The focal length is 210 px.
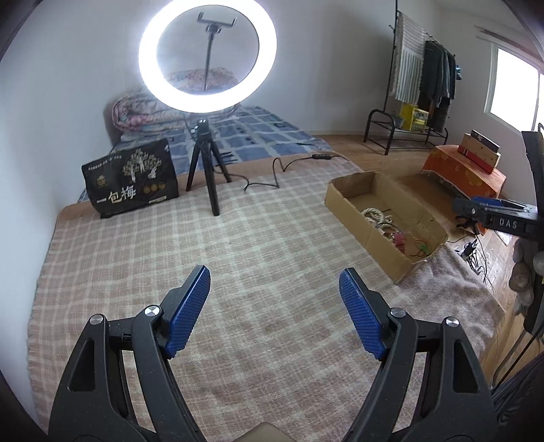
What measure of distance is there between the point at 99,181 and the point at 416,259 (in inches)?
28.15

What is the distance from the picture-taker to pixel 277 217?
0.439 meters

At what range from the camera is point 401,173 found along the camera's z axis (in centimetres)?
142.1

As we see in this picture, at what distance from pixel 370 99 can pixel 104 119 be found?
2368mm

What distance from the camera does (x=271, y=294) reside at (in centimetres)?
29.9

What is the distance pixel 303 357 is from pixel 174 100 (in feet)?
1.527

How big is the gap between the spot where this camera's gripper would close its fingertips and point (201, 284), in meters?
0.047

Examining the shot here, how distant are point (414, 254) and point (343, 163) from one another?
413 mm

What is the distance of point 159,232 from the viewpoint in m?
0.384

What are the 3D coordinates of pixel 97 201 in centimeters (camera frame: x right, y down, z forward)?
(-42.0, -3.1, 37.1)

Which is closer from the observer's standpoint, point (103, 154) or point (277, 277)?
point (277, 277)

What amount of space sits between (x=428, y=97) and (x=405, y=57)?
54.4cm

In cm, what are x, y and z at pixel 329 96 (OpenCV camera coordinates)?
(54.4, -112.2, 171.3)

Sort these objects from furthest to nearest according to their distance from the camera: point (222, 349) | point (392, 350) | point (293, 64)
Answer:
point (293, 64)
point (222, 349)
point (392, 350)

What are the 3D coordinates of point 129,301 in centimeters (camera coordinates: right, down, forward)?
(-23.0, 14.0, 25.7)

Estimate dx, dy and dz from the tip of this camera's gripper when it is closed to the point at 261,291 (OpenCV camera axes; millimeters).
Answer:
(-16, 82, 172)

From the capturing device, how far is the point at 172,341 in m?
0.061

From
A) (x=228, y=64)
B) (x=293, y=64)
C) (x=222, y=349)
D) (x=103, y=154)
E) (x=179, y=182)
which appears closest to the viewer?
(x=222, y=349)

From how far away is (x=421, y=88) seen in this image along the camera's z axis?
1482 millimetres

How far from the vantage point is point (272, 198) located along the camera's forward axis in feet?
1.610

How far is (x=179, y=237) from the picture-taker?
1.245 ft

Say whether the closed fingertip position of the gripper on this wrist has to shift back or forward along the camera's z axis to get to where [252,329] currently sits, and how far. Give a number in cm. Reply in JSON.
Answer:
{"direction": "forward", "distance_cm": 12.3}

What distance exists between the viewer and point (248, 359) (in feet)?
0.717

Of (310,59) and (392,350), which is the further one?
(310,59)

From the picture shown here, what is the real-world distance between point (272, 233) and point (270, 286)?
0.117 m

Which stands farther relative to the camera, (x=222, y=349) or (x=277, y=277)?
(x=277, y=277)

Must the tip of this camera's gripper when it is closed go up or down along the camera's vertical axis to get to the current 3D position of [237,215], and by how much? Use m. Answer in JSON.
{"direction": "up", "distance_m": 0.032}
